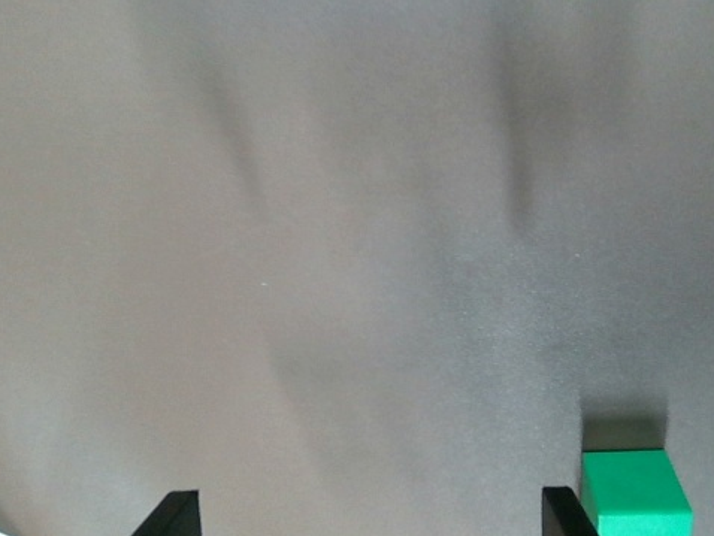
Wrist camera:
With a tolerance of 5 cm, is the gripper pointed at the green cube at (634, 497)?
No.
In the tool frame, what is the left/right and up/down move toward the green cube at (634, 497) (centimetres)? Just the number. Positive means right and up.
9.7, -2.7
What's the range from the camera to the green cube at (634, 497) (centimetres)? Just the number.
21.9
